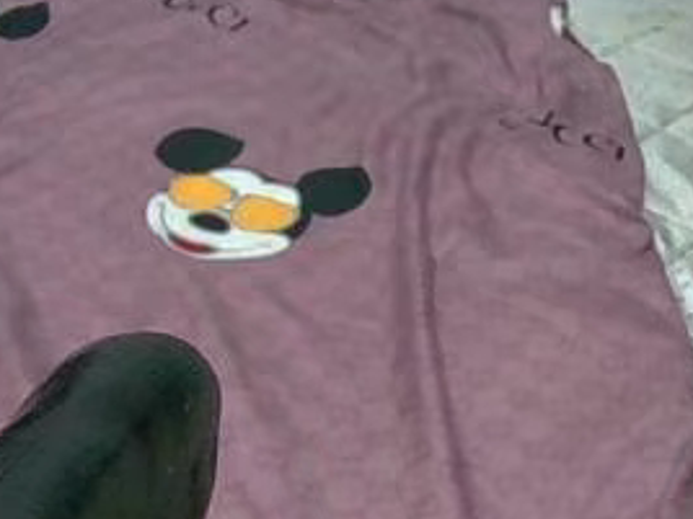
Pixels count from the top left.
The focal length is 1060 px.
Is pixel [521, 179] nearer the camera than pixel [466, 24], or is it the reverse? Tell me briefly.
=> Closer: pixel [521, 179]
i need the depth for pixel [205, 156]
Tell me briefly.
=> Pixel [205, 156] sits about 687 mm away.
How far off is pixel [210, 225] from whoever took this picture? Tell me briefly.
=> Approximately 634 mm.
